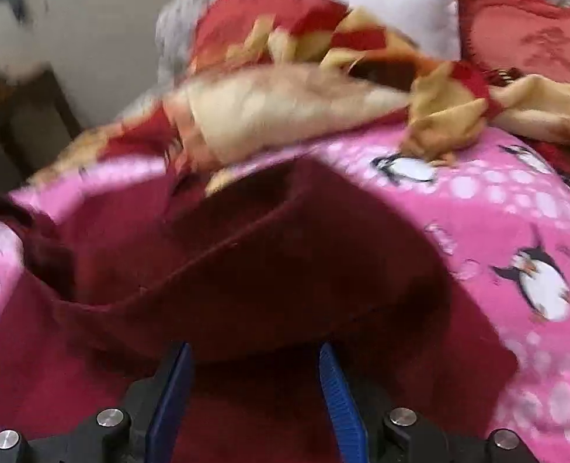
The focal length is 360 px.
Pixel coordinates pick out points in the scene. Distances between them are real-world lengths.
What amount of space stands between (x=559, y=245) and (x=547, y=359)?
0.070m

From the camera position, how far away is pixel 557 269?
0.546 feet

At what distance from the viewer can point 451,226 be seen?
20.6 centimetres

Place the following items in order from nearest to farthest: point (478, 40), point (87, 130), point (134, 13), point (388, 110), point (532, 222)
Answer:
1. point (532, 222)
2. point (388, 110)
3. point (478, 40)
4. point (134, 13)
5. point (87, 130)

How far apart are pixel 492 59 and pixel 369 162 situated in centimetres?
50.7

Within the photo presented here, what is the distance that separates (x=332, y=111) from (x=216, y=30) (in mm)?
542

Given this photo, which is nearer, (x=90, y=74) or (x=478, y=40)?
(x=478, y=40)

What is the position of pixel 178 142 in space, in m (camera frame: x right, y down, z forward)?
(-0.108, -0.093, 0.349)

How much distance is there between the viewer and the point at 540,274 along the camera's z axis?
0.169 metres

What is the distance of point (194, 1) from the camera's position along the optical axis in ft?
2.666

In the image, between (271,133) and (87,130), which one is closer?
(271,133)

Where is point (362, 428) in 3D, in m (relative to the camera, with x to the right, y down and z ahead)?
(0.018, 0.044, 0.071)

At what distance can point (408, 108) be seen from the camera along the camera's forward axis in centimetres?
29.6

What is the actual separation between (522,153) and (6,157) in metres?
2.755

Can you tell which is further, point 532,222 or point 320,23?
point 320,23

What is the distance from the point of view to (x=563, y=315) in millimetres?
152

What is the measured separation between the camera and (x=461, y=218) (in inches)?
8.10

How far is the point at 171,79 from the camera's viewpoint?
37.51 inches

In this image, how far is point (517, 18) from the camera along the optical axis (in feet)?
1.649

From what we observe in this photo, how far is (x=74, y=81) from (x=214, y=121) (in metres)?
1.663

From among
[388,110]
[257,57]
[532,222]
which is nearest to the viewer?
[532,222]

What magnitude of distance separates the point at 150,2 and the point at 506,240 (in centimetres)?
142.4

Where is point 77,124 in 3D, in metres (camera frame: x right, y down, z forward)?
(-1.117, -0.609, 1.674)
